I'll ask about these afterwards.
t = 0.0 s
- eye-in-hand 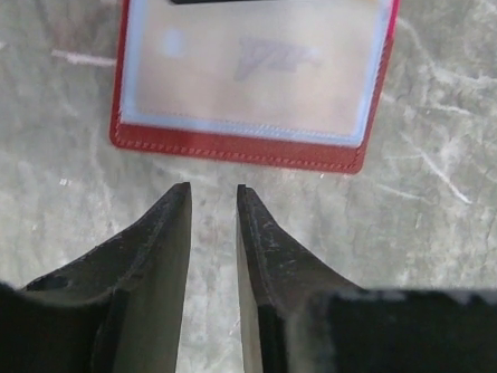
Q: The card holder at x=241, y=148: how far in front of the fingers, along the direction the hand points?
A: Approx. 3.8 cm
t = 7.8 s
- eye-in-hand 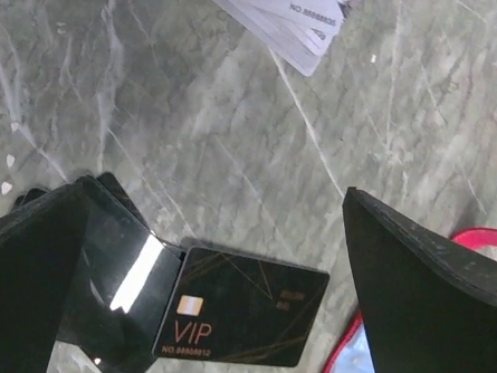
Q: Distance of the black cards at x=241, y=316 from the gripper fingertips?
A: Approx. 10.9 cm
